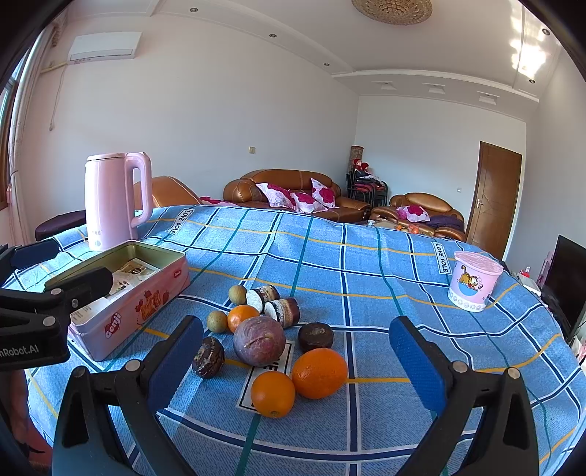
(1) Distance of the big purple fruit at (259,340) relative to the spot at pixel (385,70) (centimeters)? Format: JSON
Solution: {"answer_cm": 422.8}
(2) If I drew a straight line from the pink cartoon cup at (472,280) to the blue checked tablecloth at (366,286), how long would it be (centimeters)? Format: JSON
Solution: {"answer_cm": 19.0}
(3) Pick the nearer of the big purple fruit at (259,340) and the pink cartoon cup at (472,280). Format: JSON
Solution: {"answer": "big purple fruit"}
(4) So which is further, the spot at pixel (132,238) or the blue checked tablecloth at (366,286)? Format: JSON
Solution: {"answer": "spot at pixel (132,238)"}
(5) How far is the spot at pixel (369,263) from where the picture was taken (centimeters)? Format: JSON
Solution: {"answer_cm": 42.6}
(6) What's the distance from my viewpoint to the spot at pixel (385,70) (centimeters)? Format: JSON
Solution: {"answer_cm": 260.0}
